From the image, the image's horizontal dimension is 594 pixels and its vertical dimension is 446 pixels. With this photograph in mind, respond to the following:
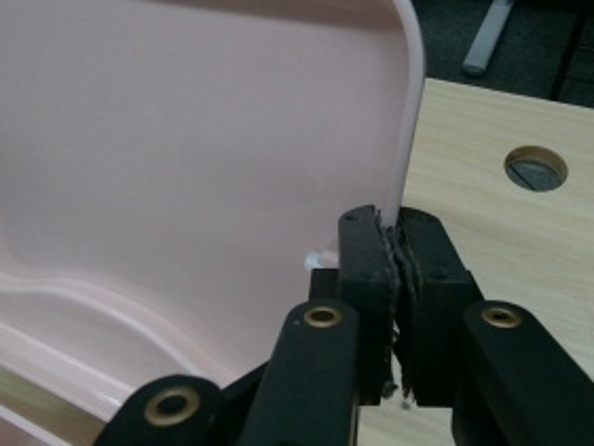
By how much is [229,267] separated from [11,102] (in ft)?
0.37

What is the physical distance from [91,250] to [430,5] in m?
1.65

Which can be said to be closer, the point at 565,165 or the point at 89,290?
the point at 89,290

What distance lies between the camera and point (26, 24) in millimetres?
182

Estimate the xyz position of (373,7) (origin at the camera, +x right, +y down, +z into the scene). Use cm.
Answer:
(1.9, -5.2, 10.9)

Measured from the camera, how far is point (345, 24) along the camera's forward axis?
0.12 metres

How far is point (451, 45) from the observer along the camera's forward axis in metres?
1.41

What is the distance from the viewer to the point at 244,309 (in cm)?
17.1

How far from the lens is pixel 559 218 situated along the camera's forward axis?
0.33m

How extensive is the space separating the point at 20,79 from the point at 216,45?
0.305ft

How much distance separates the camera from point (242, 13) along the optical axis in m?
0.14

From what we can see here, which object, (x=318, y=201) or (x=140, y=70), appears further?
(x=140, y=70)

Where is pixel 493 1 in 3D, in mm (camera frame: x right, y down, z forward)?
(657, -744, 1457)

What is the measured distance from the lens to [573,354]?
271mm

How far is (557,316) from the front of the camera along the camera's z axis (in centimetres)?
28.6

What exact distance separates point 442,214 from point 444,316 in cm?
28.9

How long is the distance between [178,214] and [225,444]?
123 mm

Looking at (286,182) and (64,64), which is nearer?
(286,182)

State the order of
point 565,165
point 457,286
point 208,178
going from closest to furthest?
1. point 457,286
2. point 208,178
3. point 565,165

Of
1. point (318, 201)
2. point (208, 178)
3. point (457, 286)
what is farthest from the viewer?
point (208, 178)

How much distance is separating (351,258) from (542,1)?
176.8 cm

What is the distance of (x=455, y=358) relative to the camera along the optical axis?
0.240 ft

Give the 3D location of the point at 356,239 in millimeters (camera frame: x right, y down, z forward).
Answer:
(12, 3, 90)
